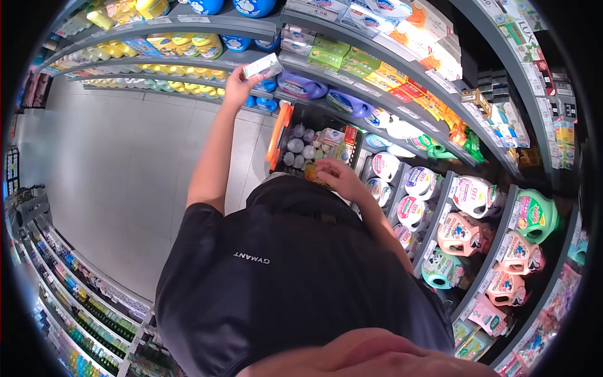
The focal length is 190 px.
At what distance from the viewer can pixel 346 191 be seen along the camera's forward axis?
44.6 centimetres

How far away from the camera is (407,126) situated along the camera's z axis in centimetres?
88.9

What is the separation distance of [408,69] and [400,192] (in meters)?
0.91

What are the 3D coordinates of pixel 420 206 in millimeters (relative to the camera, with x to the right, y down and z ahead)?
(701, 113, 954)

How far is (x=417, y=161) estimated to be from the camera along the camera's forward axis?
130.4 centimetres

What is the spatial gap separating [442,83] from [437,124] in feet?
1.33

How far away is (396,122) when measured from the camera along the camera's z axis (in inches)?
34.61

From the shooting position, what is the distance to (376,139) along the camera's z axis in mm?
1296

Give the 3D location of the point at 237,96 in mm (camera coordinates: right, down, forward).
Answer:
(-149, -219, 416)

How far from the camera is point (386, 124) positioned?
92.5 cm

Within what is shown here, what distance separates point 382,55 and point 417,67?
0.296 ft

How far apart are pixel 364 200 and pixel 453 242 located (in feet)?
2.11

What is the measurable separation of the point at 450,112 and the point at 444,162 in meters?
0.64

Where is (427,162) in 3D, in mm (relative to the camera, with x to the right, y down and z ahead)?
(982, -183, 1231)

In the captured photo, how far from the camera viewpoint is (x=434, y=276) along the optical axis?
688 mm

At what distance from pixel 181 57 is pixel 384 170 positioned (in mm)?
1426

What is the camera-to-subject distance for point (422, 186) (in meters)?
0.94

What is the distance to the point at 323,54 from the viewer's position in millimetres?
479
